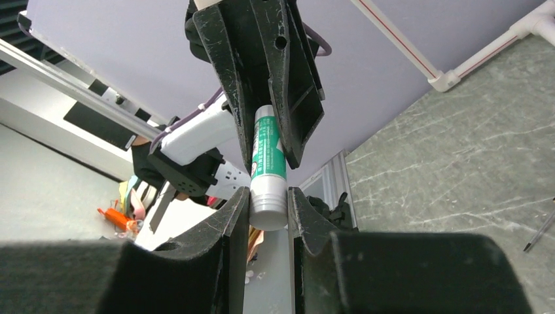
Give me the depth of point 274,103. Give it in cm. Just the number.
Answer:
17.2
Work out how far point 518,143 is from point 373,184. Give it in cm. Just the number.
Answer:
29.5
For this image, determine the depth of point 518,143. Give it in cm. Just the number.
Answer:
46.1
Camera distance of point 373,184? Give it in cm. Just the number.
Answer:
68.6
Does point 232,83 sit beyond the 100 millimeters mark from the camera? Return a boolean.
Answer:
true
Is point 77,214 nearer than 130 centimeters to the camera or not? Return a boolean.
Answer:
false
